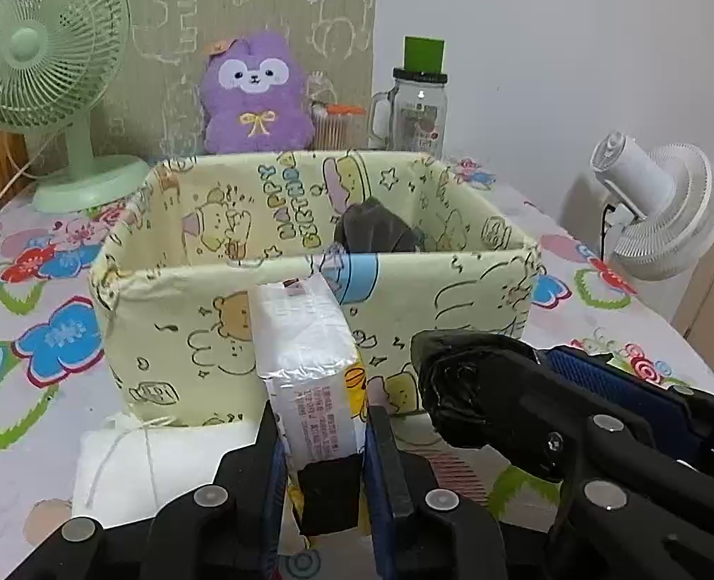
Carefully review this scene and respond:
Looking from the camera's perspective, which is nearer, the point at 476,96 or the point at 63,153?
the point at 63,153

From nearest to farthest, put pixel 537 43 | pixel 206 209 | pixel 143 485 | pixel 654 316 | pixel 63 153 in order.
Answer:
1. pixel 143 485
2. pixel 206 209
3. pixel 654 316
4. pixel 63 153
5. pixel 537 43

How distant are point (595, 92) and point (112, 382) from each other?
2.968ft

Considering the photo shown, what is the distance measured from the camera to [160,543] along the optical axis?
0.058 m

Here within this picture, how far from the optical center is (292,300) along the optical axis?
118mm

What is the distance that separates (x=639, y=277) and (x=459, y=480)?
2.338ft

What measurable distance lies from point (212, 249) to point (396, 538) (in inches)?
10.40

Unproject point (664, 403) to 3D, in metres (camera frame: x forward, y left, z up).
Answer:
(0.089, -0.080, -0.028)

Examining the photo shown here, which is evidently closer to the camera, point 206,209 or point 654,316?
point 206,209

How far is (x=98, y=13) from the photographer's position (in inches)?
12.09

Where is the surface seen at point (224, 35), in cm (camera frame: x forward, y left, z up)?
(52.9, 18.2, 37.0)

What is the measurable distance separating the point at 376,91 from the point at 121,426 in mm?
614

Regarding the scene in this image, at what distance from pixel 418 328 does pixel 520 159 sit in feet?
2.254

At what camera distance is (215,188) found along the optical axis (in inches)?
10.88

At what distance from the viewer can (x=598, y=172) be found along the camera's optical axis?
664mm

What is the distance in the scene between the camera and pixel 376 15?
0.564m

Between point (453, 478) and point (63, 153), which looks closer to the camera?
point (453, 478)

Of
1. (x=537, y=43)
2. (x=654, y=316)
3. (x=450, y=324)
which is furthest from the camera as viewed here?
(x=537, y=43)

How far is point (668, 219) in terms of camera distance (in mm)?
618

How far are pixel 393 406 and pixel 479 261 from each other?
8.6 centimetres

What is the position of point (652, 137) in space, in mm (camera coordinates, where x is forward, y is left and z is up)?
(790, -691, 354)

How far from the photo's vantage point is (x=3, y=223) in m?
0.400

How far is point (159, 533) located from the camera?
0.060 meters
